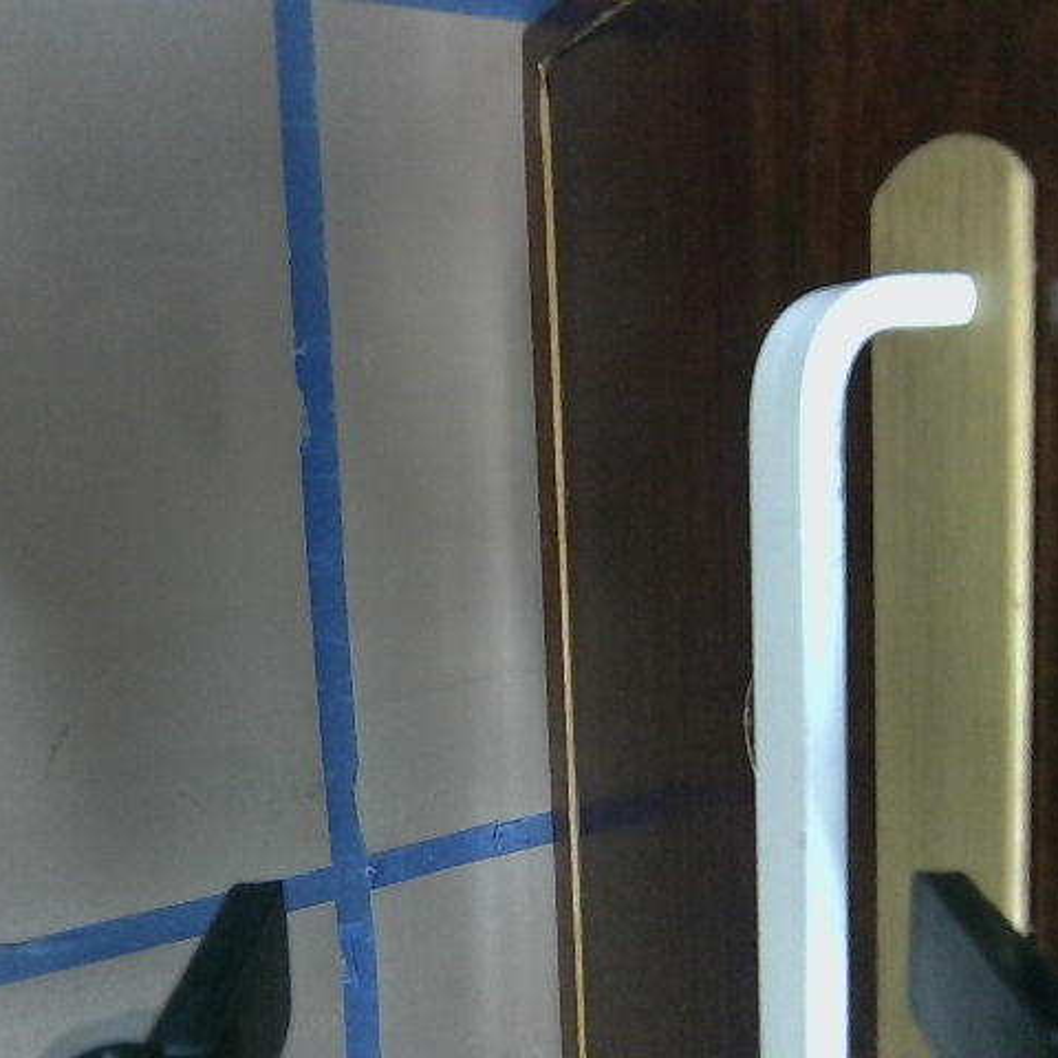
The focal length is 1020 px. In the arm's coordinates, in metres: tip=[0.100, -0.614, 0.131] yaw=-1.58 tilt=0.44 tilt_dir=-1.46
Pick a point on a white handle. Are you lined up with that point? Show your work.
White handle: pixel (812, 347)
Going straight down, the gripper lands at: (353, 714)
Gap right in the image ≈ 0.022 m
Gap up in the image ≈ 0.083 m
Image right, in the arm's axes = (cos(yaw), sin(yaw)) = (cos(-1.58), sin(-1.58)) = (-0.009, -1.000)
Image up, in the arm's axes = (-sin(yaw), cos(yaw)) = (1.000, -0.009)
Move = gap right × image right + gap up × image up = 0.022 × (-0.009, -1.000) + 0.083 × (1.000, -0.009) = (0.083, -0.023) m
New position = tip + move = (0.100, -0.614) + (0.083, -0.023) = (0.183, -0.637) m
Distance to move = √(0.083² + (-0.023)²) = 0.086 m
Lined up (within 0.02 m)? 0.086 ≥ 0.02, so no
